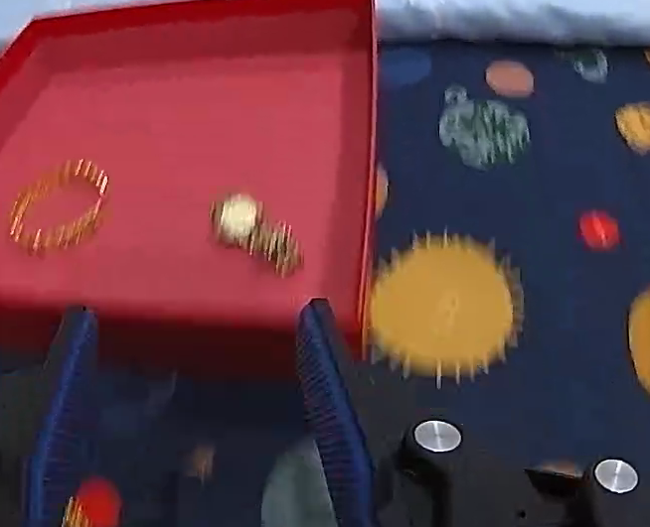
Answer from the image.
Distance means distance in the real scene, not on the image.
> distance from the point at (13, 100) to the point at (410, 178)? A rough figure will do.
Looks like 261 mm.
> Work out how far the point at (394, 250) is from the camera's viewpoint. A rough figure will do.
I'd say 279 mm.
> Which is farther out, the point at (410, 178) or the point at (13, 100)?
That would be the point at (13, 100).
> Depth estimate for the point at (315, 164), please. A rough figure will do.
Close to 319 mm.
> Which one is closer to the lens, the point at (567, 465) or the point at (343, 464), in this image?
The point at (343, 464) is closer to the camera.
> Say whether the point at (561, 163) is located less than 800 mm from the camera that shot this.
yes
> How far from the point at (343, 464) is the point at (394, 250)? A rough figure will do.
roughly 199 mm
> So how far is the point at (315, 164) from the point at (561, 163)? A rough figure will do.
I'd say 131 mm.
